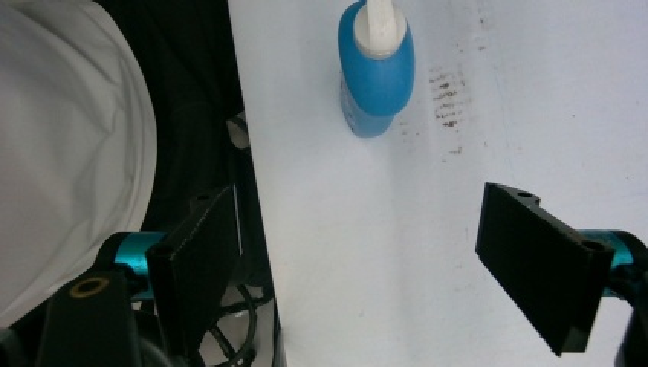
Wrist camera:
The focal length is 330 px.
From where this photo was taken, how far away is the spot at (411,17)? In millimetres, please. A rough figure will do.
388
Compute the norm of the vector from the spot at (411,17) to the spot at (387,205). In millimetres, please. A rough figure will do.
223
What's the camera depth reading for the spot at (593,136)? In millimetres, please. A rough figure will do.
380
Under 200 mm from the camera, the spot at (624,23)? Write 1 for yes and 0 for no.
0
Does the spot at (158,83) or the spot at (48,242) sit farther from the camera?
spot at (158,83)
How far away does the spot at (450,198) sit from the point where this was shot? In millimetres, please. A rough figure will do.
391
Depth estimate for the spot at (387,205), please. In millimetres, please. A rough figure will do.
395
